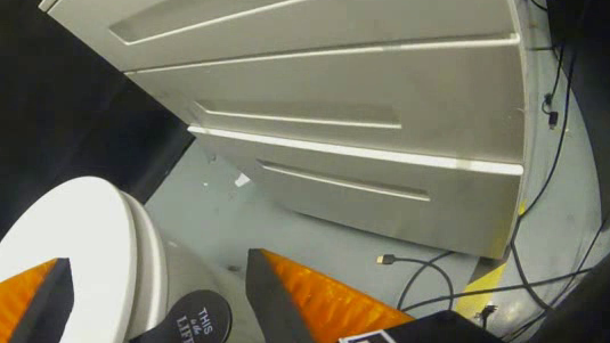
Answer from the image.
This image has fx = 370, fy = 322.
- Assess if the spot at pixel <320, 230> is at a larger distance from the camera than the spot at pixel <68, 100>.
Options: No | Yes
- No
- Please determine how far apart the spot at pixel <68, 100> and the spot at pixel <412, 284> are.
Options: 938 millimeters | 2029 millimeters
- 938 millimeters
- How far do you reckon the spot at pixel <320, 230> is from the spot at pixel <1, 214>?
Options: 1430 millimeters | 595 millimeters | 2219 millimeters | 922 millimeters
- 922 millimeters
